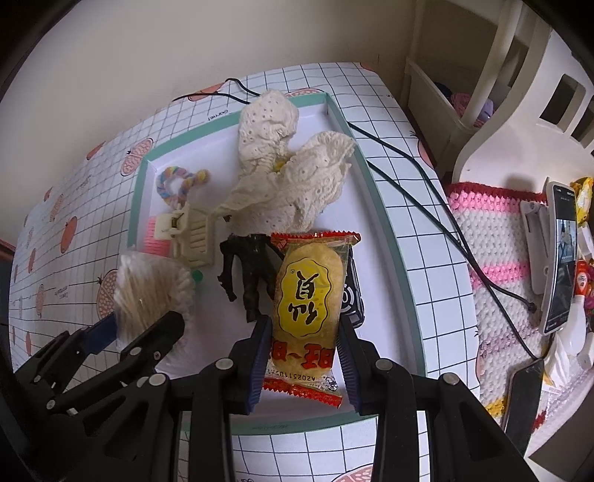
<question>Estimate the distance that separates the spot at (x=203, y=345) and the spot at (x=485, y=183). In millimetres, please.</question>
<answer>The distance of the spot at (x=203, y=345) from the spot at (x=485, y=183) is about 320 mm.</answer>
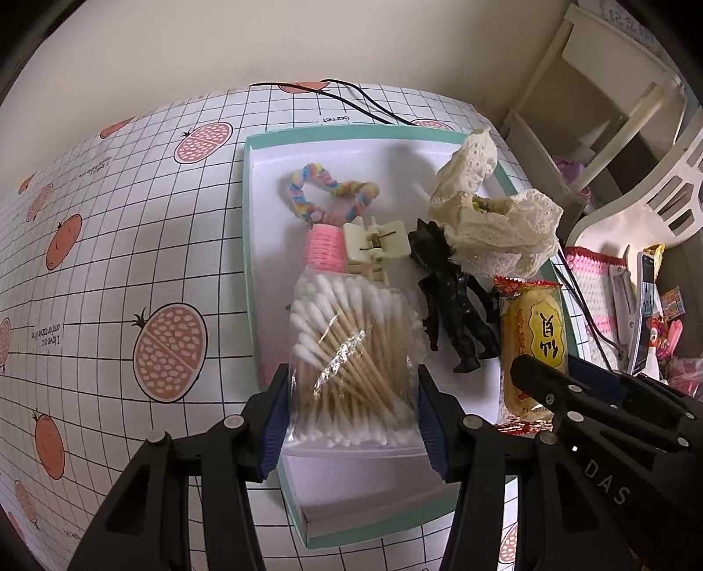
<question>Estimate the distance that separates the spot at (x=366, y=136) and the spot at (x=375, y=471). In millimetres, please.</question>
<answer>The distance of the spot at (x=366, y=136) from the spot at (x=375, y=471) is about 263 mm.</answer>
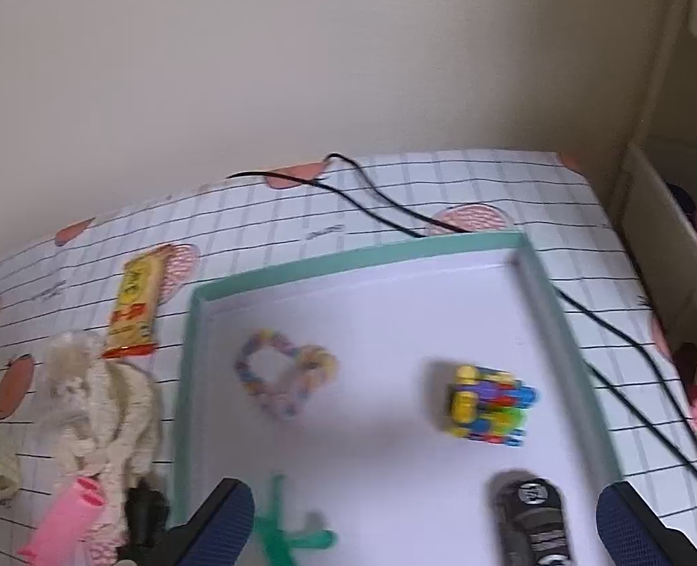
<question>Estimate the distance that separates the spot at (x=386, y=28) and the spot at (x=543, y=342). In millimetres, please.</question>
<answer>The distance of the spot at (x=386, y=28) from the spot at (x=543, y=342) is about 308 mm.</answer>
